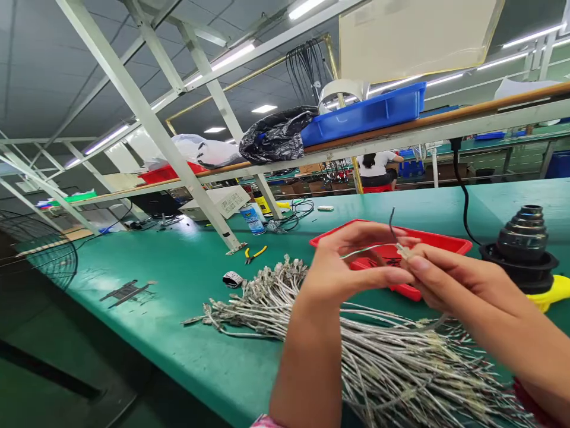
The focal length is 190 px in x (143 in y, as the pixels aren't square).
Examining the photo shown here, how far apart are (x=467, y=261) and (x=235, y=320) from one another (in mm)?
511

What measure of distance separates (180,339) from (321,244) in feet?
1.755

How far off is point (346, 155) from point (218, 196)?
1.311 meters

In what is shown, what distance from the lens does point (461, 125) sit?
274mm

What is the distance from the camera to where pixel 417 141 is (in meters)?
0.322

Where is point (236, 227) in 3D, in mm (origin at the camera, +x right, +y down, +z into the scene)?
(-327, 122, 1350)

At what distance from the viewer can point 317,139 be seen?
394 millimetres

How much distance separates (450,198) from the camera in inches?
37.68

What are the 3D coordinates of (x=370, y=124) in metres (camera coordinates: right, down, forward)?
(0.160, -0.222, 0.327)

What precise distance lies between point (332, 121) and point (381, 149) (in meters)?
0.123

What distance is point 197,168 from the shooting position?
725mm

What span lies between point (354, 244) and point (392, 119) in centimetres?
31.2

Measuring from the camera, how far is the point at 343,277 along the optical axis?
145mm

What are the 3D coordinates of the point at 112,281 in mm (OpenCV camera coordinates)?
(-839, 439, 1029)

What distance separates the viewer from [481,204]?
741 millimetres

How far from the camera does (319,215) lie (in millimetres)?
1084

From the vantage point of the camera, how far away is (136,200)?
2.068m

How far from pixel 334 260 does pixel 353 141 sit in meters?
0.345
